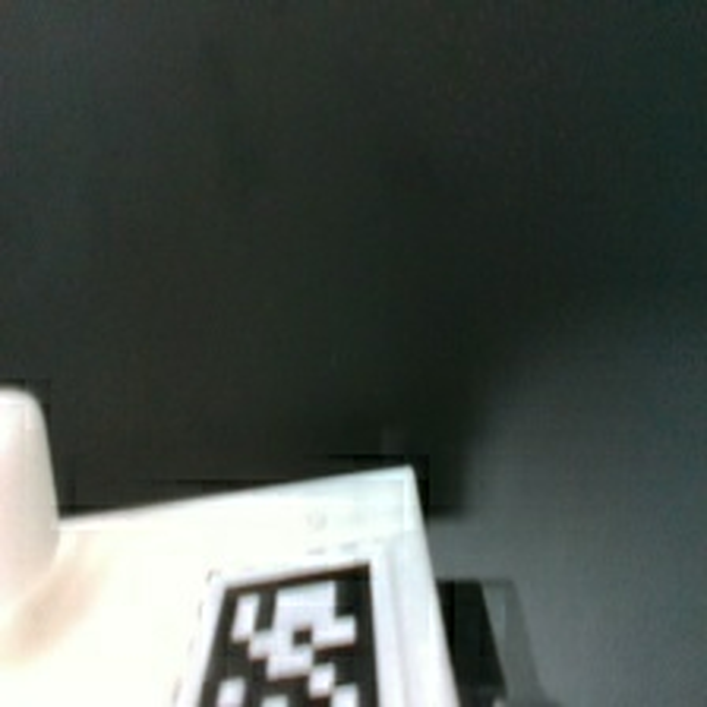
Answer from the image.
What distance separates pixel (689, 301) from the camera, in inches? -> I'd estimate 3.6 inches.
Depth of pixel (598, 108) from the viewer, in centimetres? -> 8.7 centimetres.
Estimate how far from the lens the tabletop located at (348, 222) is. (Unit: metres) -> Approximately 0.089 metres.
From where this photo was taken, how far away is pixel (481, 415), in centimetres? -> Somewhere near 9.5 centimetres.
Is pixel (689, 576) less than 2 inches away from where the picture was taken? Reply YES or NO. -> NO
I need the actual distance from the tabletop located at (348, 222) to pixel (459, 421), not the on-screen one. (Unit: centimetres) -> Approximately 3.0 centimetres.
